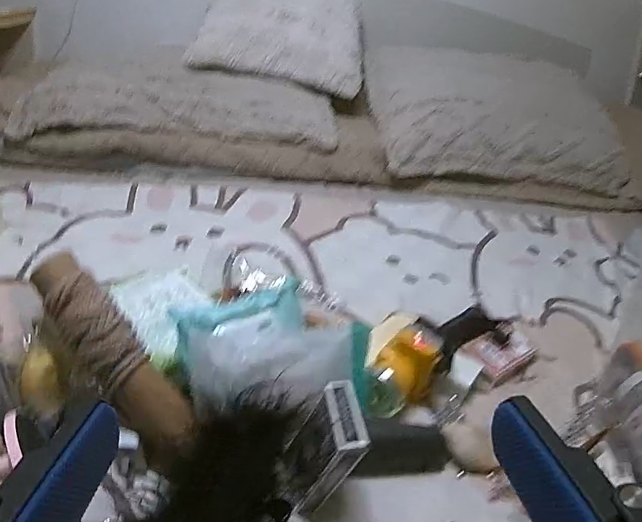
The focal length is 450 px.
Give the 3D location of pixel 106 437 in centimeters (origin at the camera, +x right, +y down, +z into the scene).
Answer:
(-5.4, 4.5, 9.9)

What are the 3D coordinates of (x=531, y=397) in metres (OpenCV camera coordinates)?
(0.231, 0.146, 0.434)

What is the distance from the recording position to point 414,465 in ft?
1.120

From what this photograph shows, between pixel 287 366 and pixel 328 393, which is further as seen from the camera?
pixel 287 366

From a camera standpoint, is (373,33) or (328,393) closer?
(328,393)

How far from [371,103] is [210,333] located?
80.8 cm

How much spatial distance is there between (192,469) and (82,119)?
708 mm

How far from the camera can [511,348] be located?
48.0 centimetres

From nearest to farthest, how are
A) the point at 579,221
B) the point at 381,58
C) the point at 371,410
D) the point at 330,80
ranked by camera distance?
the point at 371,410 < the point at 579,221 < the point at 330,80 < the point at 381,58

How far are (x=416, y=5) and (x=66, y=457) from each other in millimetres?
1313

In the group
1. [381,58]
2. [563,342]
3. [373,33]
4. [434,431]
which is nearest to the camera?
[434,431]

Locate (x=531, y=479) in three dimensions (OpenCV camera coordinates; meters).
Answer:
(0.050, 0.050, 0.087)

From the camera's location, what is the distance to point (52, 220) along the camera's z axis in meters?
0.603

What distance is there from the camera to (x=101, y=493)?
0.282 metres

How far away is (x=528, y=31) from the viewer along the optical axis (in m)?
1.151

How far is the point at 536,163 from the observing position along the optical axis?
0.904m

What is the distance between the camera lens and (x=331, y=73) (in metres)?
0.926

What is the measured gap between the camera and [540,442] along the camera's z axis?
0.289ft

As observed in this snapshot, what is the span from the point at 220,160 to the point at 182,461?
2.017ft

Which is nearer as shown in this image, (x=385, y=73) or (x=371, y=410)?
(x=371, y=410)

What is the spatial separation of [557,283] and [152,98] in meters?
0.792

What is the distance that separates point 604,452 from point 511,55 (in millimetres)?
1092

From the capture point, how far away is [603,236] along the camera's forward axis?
77.8 centimetres
